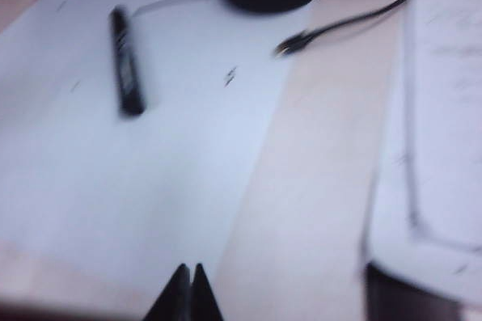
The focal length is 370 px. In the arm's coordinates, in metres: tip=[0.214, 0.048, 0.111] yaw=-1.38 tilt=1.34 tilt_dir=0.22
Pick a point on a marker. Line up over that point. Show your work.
Marker: at (127, 63)
Where the gripper would land: below the image
Error right in the image ≈ -0.085 m
Error up in the image ≈ 0.198 m
Image right, in the arm's axes = (cos(yaw), sin(yaw)) = (cos(-1.38), sin(-1.38)) = (0.190, -0.982)
Image up, in the arm's axes = (-sin(yaw), cos(yaw)) = (0.982, 0.190)
Move = error right × image right + error up × image up = -0.085 × (0.190, -0.982) + 0.198 × (0.982, 0.190) = (0.178, 0.121) m
Target = tip + move = (0.214, 0.048) + (0.178, 0.121) = (0.392, 0.169) m
Length of the move = √(0.178² + 0.121²) = 0.215 m
Lined up before moving (within 0.02 m)? 0.215 ≥ 0.02, so no
